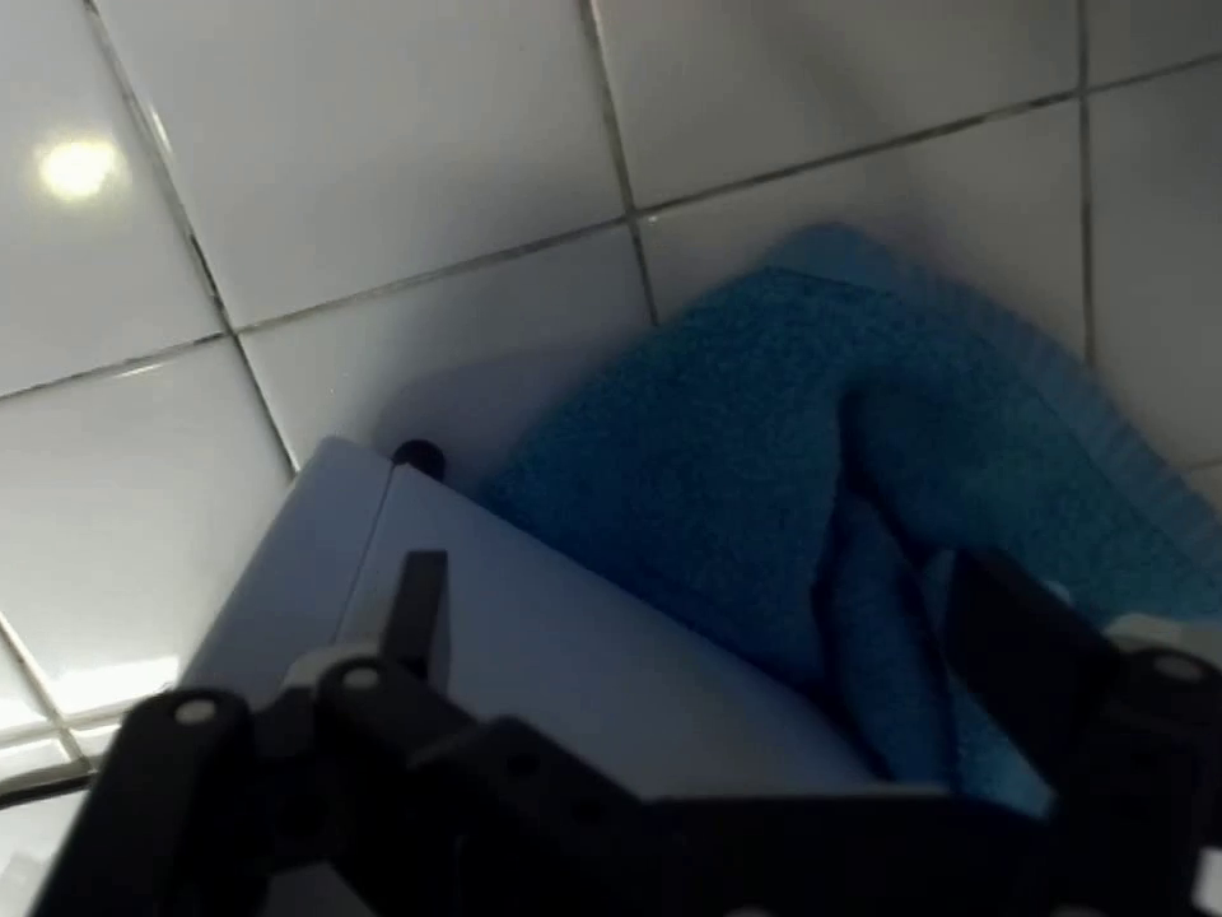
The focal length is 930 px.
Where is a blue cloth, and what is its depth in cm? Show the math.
Position in the image: (710, 473)
Endpoints: (778, 680), (1023, 320)
Span in pixels = sqrt((1023 - 778)^2 + (680 - 320)^2) = 435 px
Actual span ≈ 11.5 cm
Distance = focal length * actual span / span in pixels = 930 * 11.5 / 435 = 24.6 cm
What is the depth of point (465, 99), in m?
0.229
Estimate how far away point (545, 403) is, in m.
0.265
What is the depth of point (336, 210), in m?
0.242
